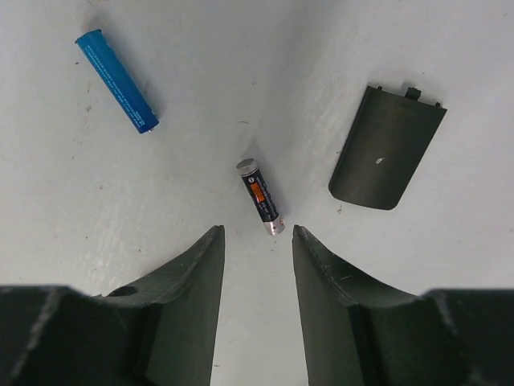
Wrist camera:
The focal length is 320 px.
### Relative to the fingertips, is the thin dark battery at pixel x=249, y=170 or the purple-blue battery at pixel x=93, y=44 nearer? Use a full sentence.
Considering the thin dark battery at pixel x=249, y=170 and the purple-blue battery at pixel x=93, y=44, the one nearest the gripper tips turns out to be the thin dark battery.

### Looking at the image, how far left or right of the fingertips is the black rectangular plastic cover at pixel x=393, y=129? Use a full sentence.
The arm's lateral step to align the jaws with the black rectangular plastic cover is 0.062 m to the right.

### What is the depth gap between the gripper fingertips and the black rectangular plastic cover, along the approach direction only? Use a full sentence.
For the fingertips to be even with the black rectangular plastic cover, the arm must advance 0.033 m.

